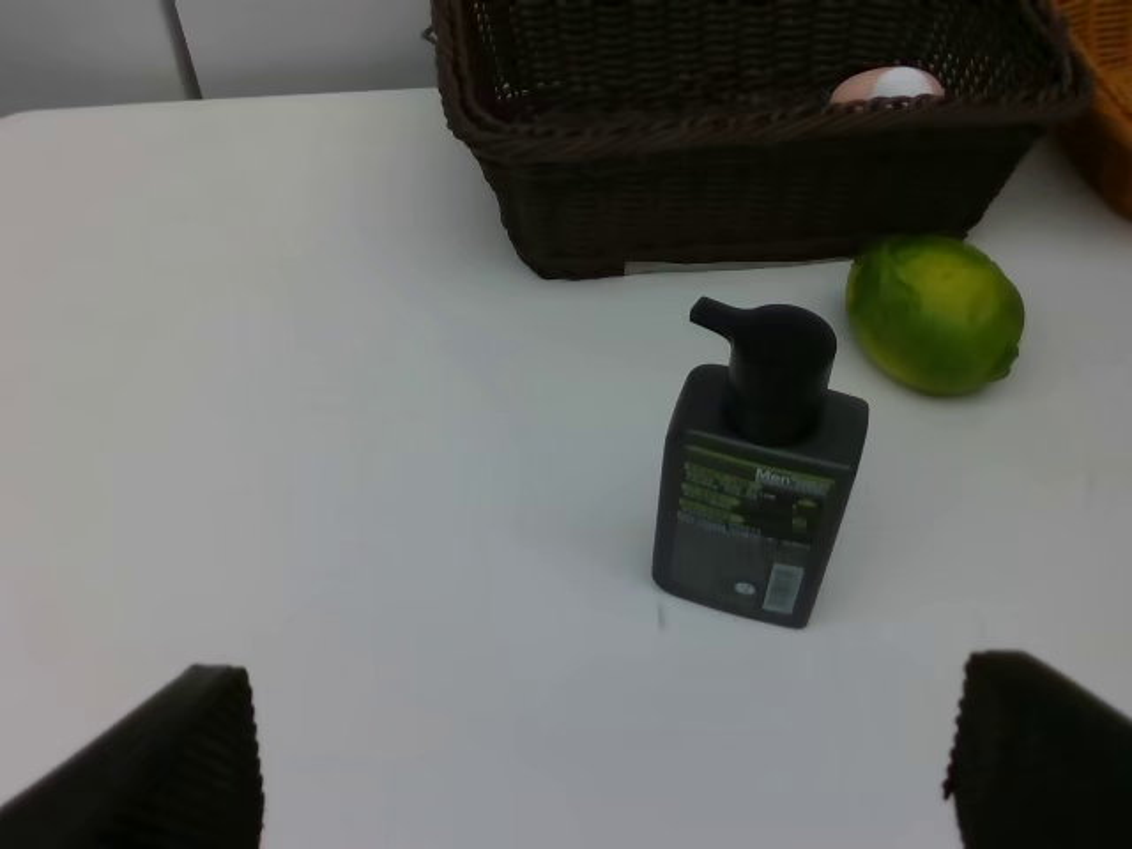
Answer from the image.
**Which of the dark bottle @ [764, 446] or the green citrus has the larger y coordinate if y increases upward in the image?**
the green citrus

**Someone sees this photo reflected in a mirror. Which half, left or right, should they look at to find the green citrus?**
left

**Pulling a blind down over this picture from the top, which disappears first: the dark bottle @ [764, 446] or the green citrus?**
the green citrus

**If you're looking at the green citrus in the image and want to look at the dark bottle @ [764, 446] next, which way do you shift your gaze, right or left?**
left

